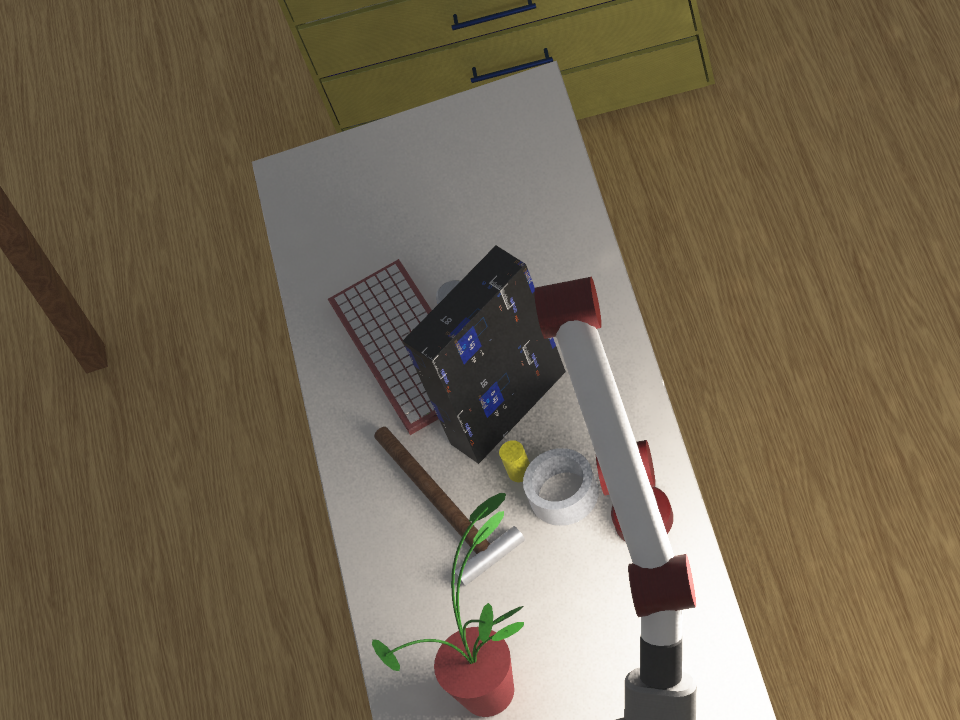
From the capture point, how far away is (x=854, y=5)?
15.777ft

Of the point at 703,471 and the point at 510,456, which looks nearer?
the point at 510,456

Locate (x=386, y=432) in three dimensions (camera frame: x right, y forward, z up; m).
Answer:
(-0.141, 3.495, -0.109)

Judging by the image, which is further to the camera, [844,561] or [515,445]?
[844,561]

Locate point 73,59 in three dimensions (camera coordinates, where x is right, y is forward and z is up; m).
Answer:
(-0.920, 5.249, 0.680)

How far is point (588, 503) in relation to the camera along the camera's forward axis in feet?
10.986

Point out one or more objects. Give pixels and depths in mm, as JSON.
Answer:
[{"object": "keyboard", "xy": [381, 335], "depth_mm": 3606}, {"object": "hammer", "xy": [450, 511], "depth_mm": 3392}]

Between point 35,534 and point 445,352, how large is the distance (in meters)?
1.593

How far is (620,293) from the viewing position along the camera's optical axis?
3566 mm

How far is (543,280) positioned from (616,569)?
53.2 centimetres

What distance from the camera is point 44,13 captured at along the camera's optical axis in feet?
17.560

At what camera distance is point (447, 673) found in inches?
124.66

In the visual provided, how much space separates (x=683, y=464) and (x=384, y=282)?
59.8cm

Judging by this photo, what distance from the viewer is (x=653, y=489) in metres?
3.322

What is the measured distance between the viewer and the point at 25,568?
451.6cm

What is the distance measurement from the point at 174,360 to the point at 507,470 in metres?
1.474

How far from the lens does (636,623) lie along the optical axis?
3251 mm

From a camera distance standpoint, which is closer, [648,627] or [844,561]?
[648,627]
